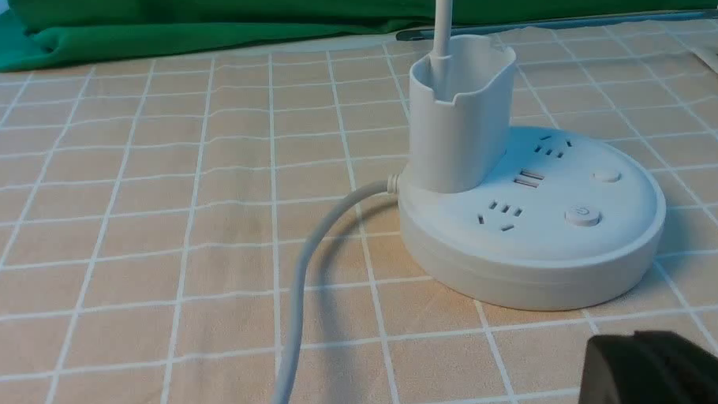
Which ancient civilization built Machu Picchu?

The Inca.

Which is closer: pixel x=525, y=192, pixel x=584, y=50? Tell me briefly.

Pixel x=525, y=192, by the look of it.

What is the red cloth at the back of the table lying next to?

The cloth at the back is green, not red, and it lies along the far edge of the checked table covering.

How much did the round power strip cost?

I can't tell from the photo.

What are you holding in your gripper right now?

Nothing that I can see.

